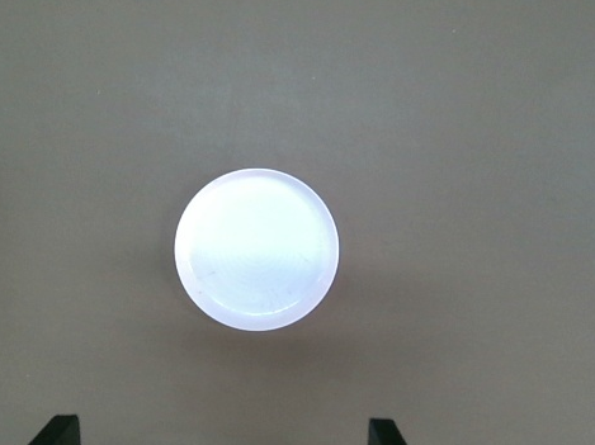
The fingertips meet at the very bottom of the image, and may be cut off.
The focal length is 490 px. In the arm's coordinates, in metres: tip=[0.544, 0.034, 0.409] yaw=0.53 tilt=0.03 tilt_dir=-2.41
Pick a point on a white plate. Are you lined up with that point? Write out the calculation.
White plate: at (254, 251)
Spot straight below the gripper: (257, 261)
Error right in the picture ≈ -0.004 m
Error up in the picture ≈ 0.011 m
Picture right, in the arm's axes = (cos(yaw), sin(yaw)) = (cos(0.53), sin(0.53)) = (0.863, 0.506)
Picture up, in the arm's axes = (-sin(yaw), cos(yaw)) = (-0.506, 0.863)
Move = error right * picture right + error up * picture up = -0.004 * (0.863, 0.506) + 0.011 * (-0.506, 0.863) = (-0.009, 0.007) m
Target = tip + move = (0.544, 0.034) + (-0.009, 0.007) = (0.535, 0.041) m
Distance to move = sqrt((-0.009)^2 + 0.007^2) = 0.011 m
Lined up (within 0.02 m)? 0.011 < 0.02, so yes
